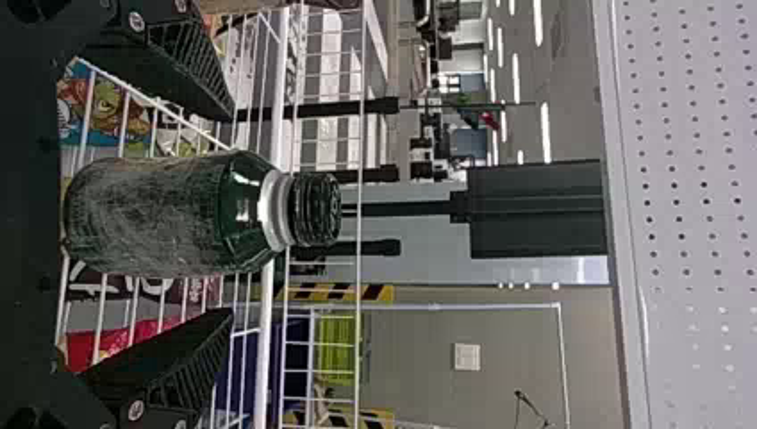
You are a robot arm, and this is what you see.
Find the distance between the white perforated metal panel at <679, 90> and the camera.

Approximately 37.1 centimetres.

